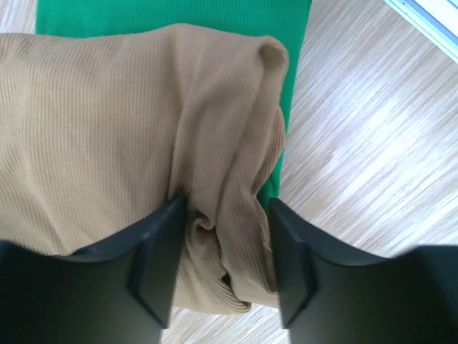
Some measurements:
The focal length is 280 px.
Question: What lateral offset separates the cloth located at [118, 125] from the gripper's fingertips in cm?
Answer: Left: 5.1 cm

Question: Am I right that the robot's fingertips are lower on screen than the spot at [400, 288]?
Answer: No

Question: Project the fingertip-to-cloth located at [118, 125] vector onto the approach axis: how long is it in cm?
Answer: ~2.1 cm

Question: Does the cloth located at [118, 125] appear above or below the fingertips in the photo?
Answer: Above

